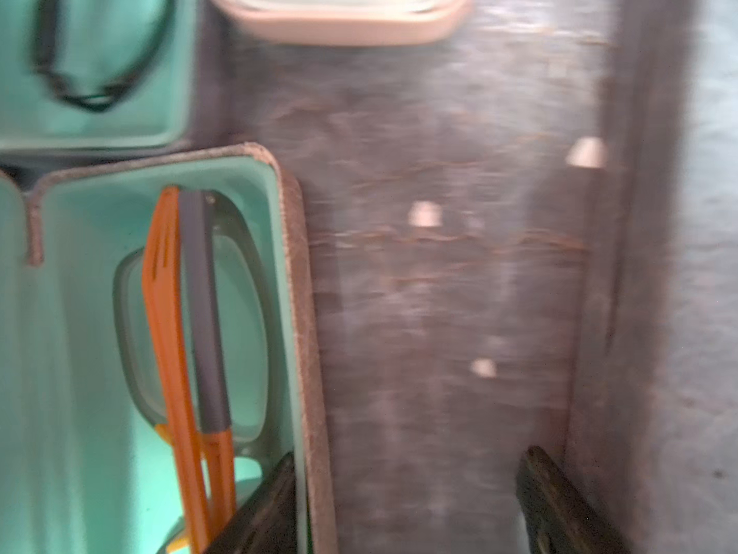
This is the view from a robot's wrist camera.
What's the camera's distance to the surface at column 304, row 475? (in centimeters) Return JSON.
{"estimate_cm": 8.7}
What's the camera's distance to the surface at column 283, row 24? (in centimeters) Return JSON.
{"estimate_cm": 9.4}
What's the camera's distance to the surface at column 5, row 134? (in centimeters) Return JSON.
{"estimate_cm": 9.9}
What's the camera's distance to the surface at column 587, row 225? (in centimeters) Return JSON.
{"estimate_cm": 8.9}
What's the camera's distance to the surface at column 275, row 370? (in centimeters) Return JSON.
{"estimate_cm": 9.8}
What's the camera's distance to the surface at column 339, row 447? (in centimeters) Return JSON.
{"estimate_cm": 10.2}
